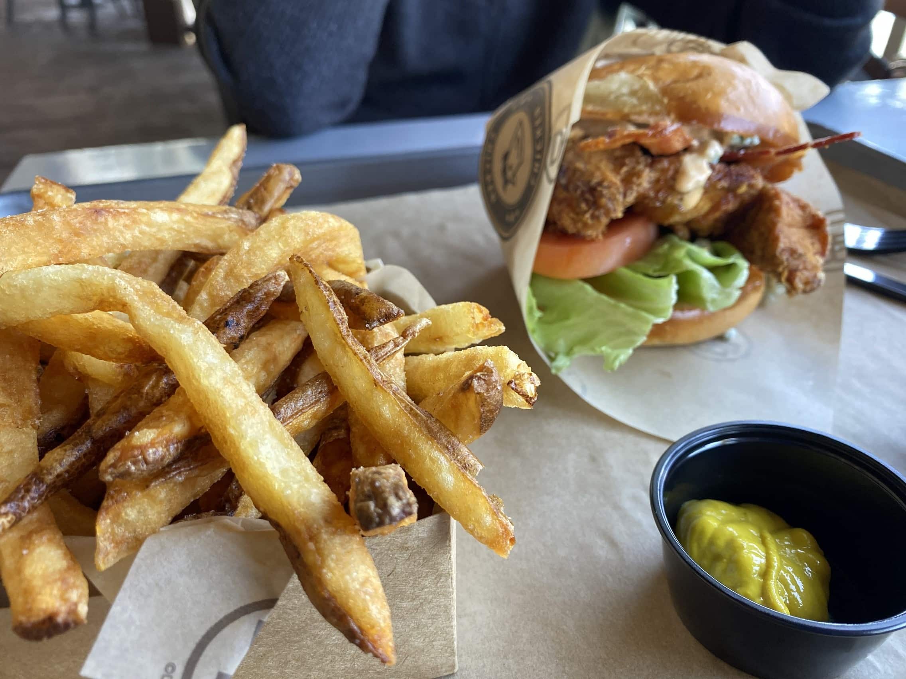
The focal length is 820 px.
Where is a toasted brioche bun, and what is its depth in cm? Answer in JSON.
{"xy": [697, 100], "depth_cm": 33.9}
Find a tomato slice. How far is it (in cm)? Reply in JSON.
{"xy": [594, 251], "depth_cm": 35.2}
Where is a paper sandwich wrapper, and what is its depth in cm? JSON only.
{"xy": [703, 369], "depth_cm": 36.8}
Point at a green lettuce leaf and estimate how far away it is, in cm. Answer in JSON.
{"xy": [631, 300], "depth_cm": 35.5}
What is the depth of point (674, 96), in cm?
34.4
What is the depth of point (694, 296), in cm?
35.9
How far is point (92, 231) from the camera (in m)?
0.22
